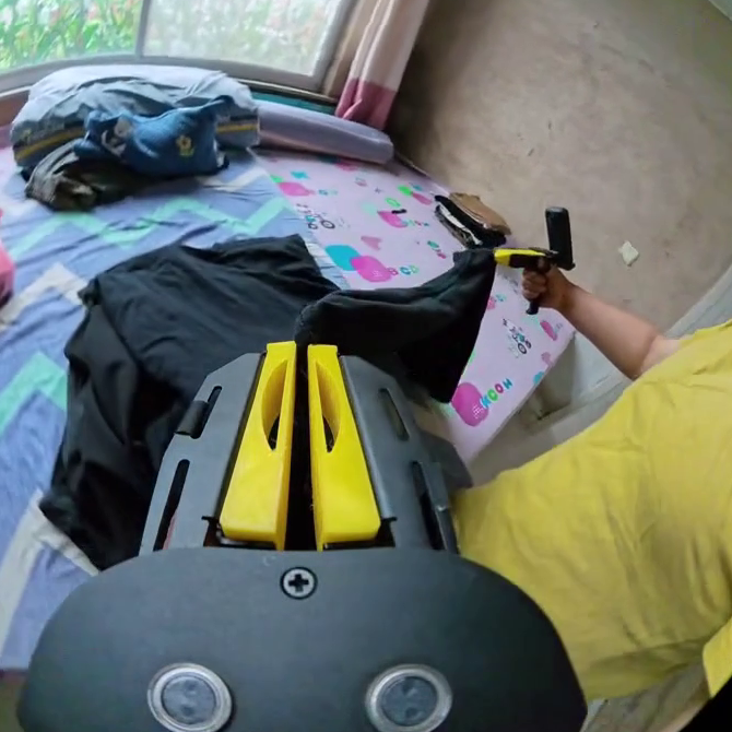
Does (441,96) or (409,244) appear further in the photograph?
(441,96)

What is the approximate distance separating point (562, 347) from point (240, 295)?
156.3cm

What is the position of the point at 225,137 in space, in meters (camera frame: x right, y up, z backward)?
(-0.523, 0.910, -0.914)

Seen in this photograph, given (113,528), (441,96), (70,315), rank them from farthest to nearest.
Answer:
(441,96) > (70,315) > (113,528)

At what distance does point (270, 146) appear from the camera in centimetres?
125.0

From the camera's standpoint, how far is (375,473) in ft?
0.252

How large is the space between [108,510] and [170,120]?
1046 millimetres

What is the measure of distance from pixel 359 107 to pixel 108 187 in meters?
1.685

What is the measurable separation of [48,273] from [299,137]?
1.360 meters

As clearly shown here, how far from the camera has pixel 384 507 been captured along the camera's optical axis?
0.070 m

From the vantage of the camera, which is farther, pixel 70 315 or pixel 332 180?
pixel 332 180

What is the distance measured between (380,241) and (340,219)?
0.604ft

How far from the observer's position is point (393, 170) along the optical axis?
71.78 inches

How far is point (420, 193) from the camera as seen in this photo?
1767mm

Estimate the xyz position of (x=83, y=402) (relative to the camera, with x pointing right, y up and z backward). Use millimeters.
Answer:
(-389, -59, -308)

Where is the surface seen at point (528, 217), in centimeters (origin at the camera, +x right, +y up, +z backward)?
(101.6, 86.5, -161.2)

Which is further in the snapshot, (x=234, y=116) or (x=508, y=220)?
(x=508, y=220)

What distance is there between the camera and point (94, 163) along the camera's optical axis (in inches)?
20.56

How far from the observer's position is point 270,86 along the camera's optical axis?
50.50 inches

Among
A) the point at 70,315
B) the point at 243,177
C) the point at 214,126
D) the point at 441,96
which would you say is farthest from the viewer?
the point at 441,96

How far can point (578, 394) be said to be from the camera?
180.5 centimetres

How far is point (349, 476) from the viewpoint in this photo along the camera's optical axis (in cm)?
7.5

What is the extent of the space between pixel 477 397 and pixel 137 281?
899 millimetres
